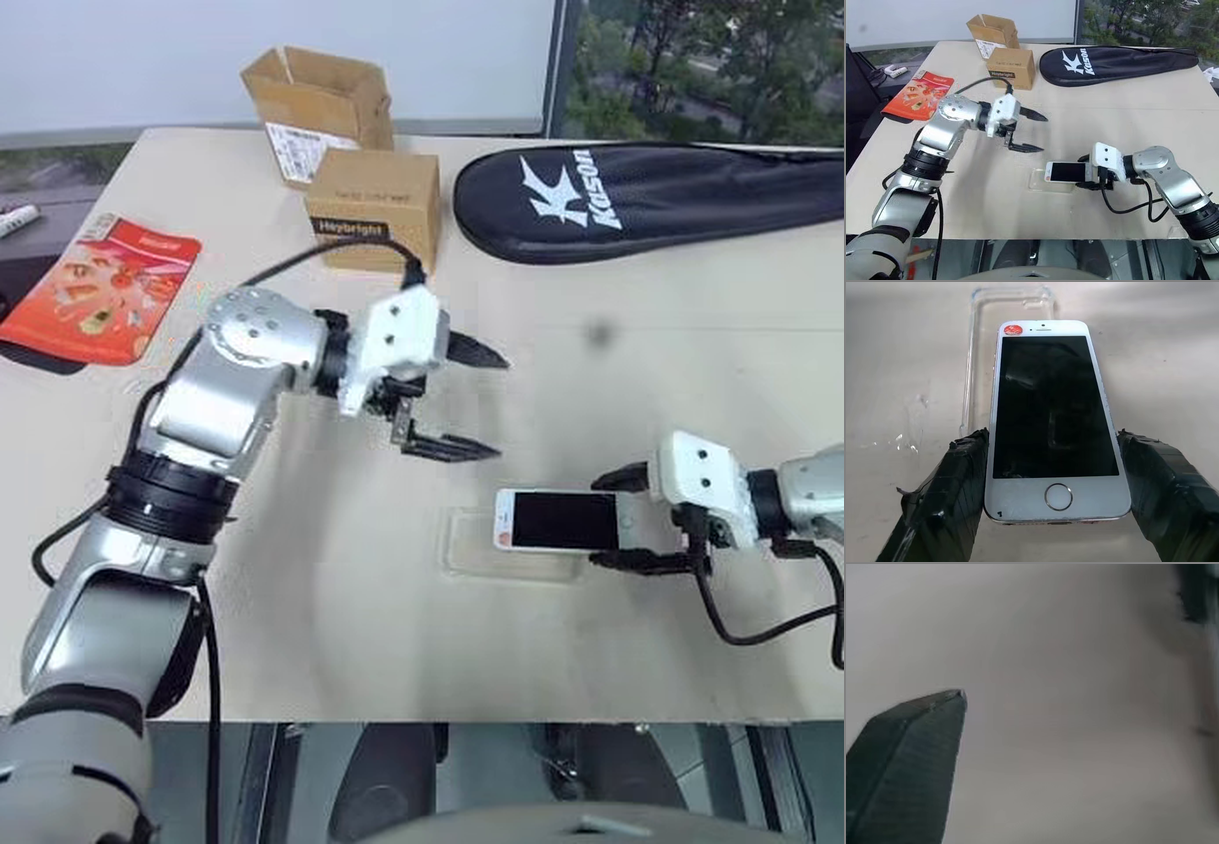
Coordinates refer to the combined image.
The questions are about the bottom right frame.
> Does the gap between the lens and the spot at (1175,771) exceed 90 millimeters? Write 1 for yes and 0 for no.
1
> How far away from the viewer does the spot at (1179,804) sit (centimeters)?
Approximately 17.8 centimeters.
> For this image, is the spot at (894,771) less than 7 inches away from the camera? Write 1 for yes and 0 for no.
1
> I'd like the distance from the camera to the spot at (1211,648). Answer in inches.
The spot at (1211,648) sits about 8.1 inches away.
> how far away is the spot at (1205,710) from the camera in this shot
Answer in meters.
Close to 0.194 meters.
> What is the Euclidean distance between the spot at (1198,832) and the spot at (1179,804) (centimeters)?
1.2 centimeters or so.
